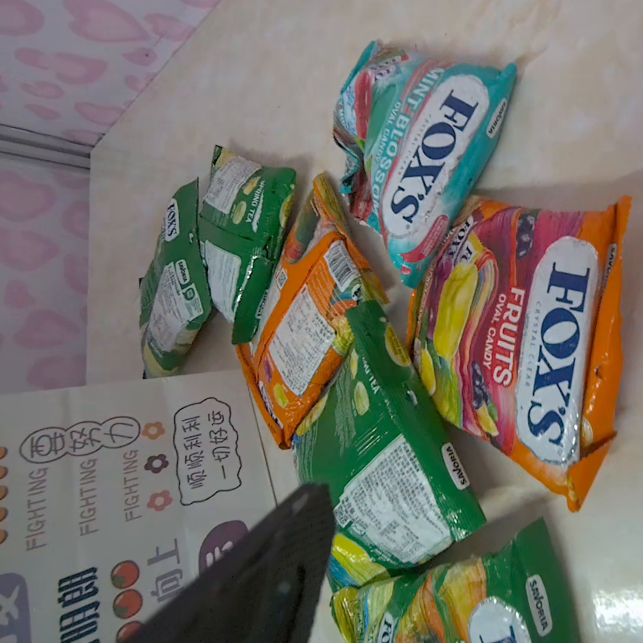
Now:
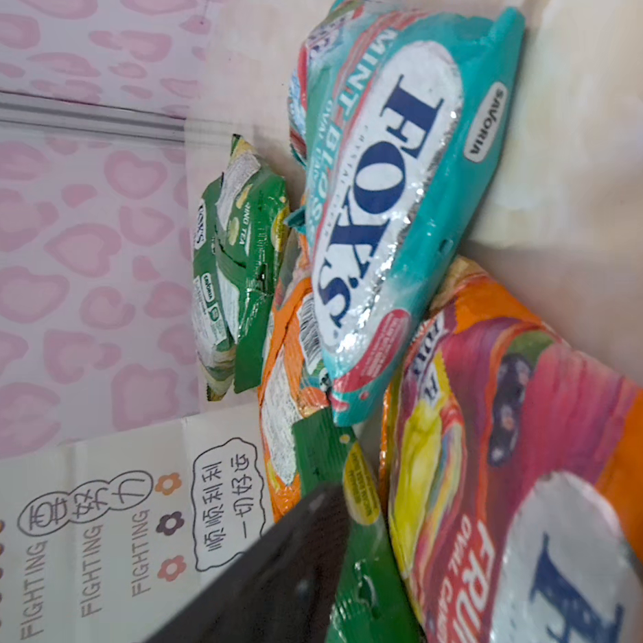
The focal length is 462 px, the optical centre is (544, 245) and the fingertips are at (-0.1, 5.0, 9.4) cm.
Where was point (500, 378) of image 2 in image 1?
[519, 225]
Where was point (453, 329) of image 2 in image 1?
[482, 219]
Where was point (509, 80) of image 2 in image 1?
[507, 100]
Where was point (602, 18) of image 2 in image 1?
[558, 73]
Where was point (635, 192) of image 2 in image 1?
[575, 149]
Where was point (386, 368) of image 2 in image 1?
[431, 253]
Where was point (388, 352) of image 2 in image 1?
[434, 241]
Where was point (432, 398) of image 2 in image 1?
[468, 258]
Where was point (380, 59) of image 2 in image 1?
[436, 81]
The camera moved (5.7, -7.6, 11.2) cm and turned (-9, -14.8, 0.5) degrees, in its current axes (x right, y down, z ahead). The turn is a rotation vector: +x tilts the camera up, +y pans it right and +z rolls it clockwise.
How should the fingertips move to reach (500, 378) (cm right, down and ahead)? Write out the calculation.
In image 1: (519, 225)
Lens distortion: small
With the camera's turn undone = (519, 225) rotated by (9, 14.8, -0.5) degrees = (640, 149)
Parallax in y = 149 - 378 = -229 px
Pixels from centre = 149 - 245 = -96 px
Depth = (focal length * move down - pixels from centre * move ahead) / parallax = (462 * (-7.6) - (-96) * 11.2) / (-229) = (-3511.2 - (-1075.2)) / (-229) = -2436 / (-229) = 10.6 cm
Right of the camera ≈ -1.0 cm
Down from the camera ≈ 2.9 cm
From the fingertips = (right, down, depth) - fingertips = (-1.0, 2.9, 10.6) - (-0.1, 5.0, 9.4) = (-0.9, -2.1, 1.2) cm
If I closed now, would that point be between the fingertips? no
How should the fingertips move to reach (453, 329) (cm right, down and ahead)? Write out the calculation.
In image 1: (482, 219)
Lens distortion: small
With the camera's turn undone = (482, 219) rotated by (9, 14.8, -0.5) degrees = (602, 145)
Parallax in y = 145 - 329 = -184 px
Pixels from centre = 145 - 245 = -100 px
Depth = (focal length * move down - pixels from centre * move ahead) / parallax = (462 * (-7.6) - (-100) * 11.2) / (-184) = (-3511.2 - (-1120)) / (-184) = -2391.2 / (-184) = 13.0 cm
Right of the camera ≈ -2.6 cm
Down from the camera ≈ 2.2 cm
From the fingertips = (right, down, depth) - fingertips = (-2.6, 2.2, 13.0) - (-0.1, 5.0, 9.4) = (-2.5, -2.8, 3.6) cm
If I closed now, would that point be between the fingertips? no
